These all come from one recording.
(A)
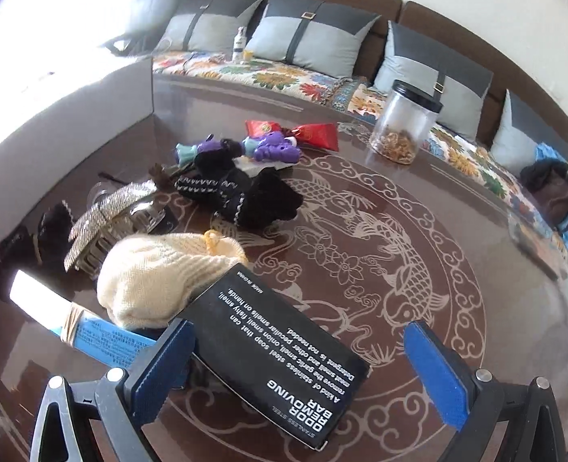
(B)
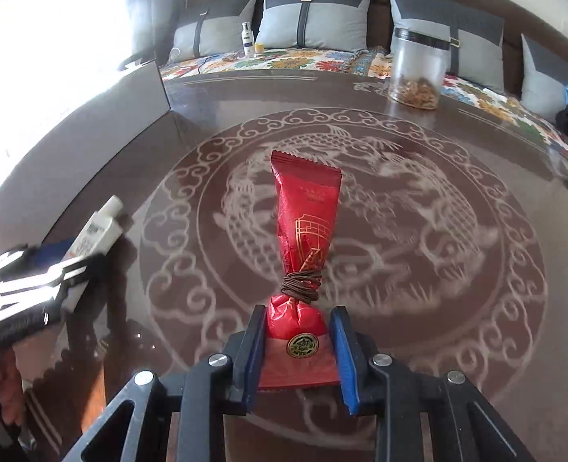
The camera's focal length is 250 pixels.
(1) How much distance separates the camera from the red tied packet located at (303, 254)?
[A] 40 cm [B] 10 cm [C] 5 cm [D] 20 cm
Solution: [B] 10 cm
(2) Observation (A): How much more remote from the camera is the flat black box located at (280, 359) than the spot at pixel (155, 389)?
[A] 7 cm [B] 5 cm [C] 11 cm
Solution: [B] 5 cm
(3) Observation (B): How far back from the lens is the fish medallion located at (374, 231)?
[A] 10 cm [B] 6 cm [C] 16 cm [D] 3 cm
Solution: [C] 16 cm
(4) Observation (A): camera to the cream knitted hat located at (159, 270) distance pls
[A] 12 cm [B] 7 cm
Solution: [A] 12 cm
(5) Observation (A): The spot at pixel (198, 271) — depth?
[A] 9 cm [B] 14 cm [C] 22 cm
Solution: [B] 14 cm
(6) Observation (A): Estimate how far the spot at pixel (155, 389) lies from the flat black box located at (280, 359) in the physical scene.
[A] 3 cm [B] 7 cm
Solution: [B] 7 cm
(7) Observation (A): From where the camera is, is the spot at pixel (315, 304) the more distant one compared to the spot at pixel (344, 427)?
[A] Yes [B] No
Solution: [A] Yes
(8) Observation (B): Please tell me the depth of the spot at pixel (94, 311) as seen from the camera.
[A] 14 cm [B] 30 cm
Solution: [A] 14 cm
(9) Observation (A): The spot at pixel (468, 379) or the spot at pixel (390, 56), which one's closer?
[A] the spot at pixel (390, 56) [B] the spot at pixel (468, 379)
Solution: [B] the spot at pixel (468, 379)
